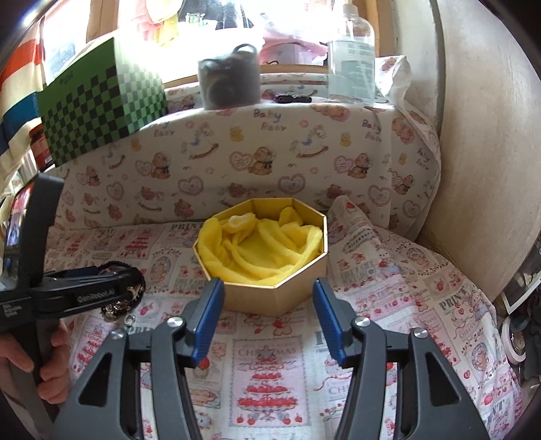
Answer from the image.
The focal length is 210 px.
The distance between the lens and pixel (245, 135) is 220 millimeters.
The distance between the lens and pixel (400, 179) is 263 millimeters.
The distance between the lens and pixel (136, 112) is 187 millimeters.
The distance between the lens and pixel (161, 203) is 270 millimeters.
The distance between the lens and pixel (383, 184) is 240 millimeters.
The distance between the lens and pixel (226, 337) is 148 millimeters.
